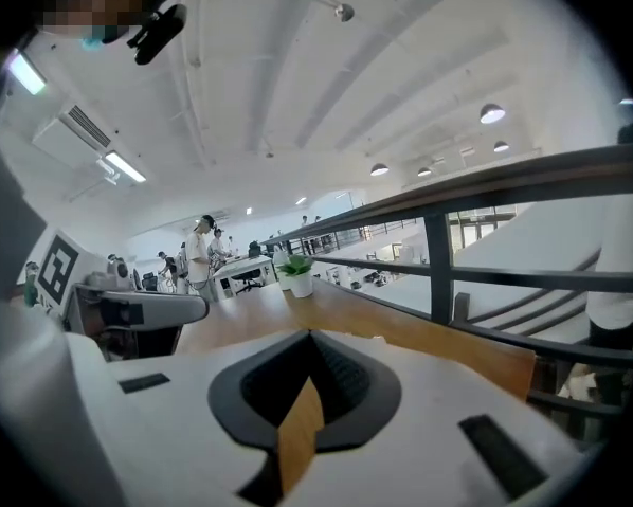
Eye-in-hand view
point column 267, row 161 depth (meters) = 3.96
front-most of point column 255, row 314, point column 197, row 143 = point column 255, row 314
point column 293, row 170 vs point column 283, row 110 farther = point column 293, row 170
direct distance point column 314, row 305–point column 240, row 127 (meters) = 4.05
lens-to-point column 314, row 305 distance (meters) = 0.54
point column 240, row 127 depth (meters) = 2.75
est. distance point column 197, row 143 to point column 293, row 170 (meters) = 2.61
